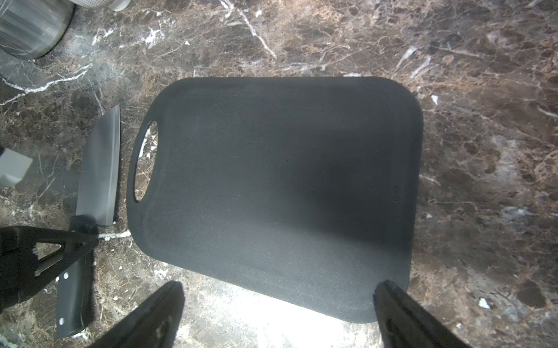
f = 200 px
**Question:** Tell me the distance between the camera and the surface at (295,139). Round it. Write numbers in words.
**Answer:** twenty centimetres

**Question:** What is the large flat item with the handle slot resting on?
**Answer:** A brown marbled surface

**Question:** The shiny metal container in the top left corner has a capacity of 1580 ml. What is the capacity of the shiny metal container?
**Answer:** The shiny metal container has a capacity of 1580 ml.

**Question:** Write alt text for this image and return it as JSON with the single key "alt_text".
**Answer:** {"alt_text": "A dark grey cutting board and a black-handled knife on a brown marbled surface, seen from above"}

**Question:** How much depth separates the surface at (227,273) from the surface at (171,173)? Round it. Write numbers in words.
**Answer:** three centimetres

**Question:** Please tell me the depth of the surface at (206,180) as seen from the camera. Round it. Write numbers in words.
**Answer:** twenty-one centimetres

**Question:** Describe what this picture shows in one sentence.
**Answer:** A dark grey cutting board lies on a brown marbled surface with a black-handled knife to its left, part of a shiny metal container in the top left corner, and black gripper parts at the edges.

